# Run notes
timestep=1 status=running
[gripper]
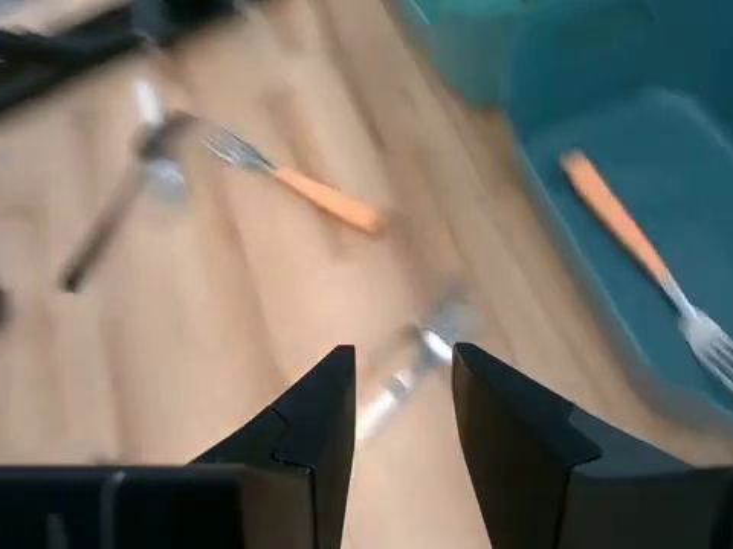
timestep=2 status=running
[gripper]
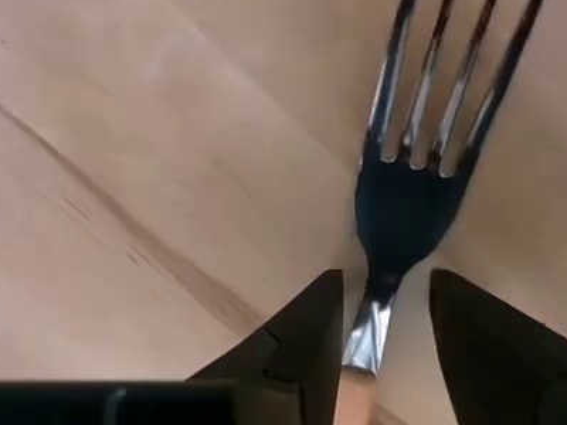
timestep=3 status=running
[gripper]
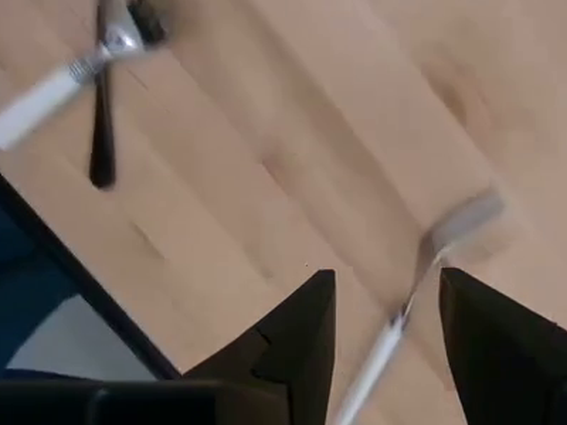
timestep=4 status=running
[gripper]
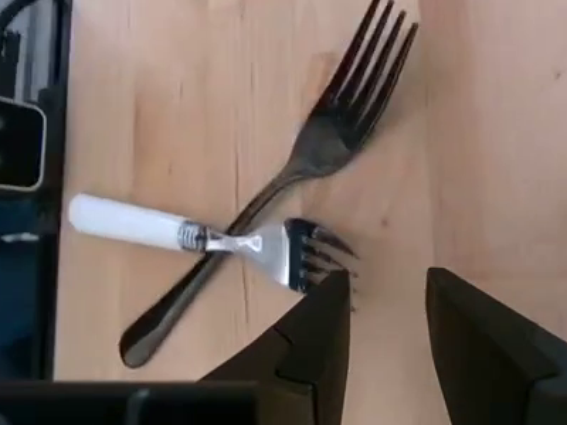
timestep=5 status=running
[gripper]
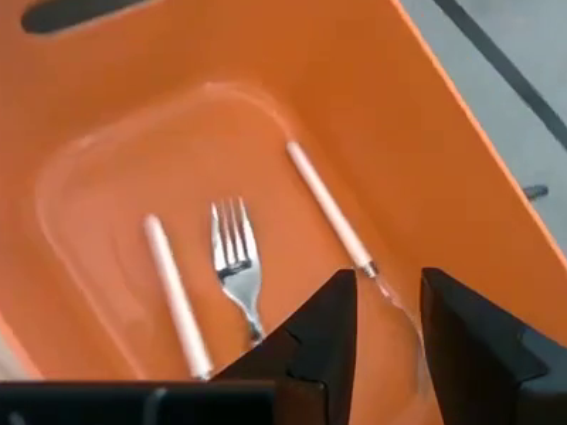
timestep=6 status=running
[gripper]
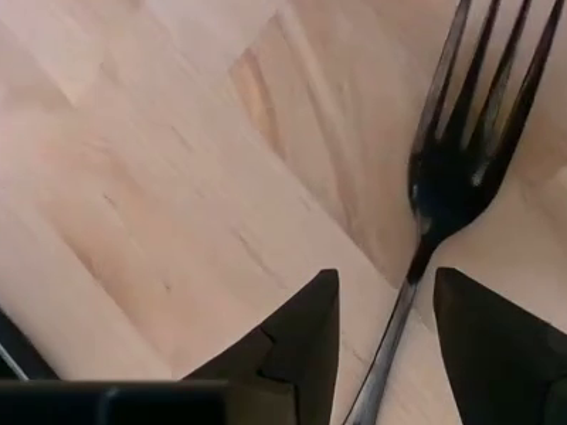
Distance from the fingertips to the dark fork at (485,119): 45 mm.
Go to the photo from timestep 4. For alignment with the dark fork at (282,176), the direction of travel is left.
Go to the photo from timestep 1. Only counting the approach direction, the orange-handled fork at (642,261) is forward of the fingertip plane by 229 mm.
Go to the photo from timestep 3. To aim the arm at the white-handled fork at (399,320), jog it 16 mm to the right and 88 mm down.
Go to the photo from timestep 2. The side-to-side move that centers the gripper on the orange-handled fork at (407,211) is 2 mm to the right.
